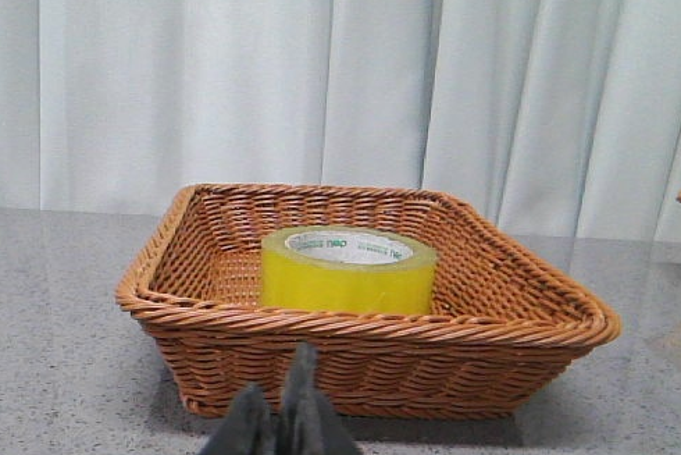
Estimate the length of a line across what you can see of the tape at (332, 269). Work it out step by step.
Real span ≈ 10.4 cm
Opposite edges: (261, 264), (434, 274)
Span in pixels = √((434 − 261)² + (274 − 264)²) = 173 px
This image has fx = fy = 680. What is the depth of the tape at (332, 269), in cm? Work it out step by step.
Depth = focal length × real span / span in pixels = 680 × 10.4 / 173 = 40.9 cm
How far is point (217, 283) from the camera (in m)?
0.531
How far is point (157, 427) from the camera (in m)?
0.335
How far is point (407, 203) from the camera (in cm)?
61.9
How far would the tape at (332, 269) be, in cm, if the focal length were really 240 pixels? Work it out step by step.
Depth = focal length × real span / span in pixels = 240 × 10.4 / 173 = 14.4 cm
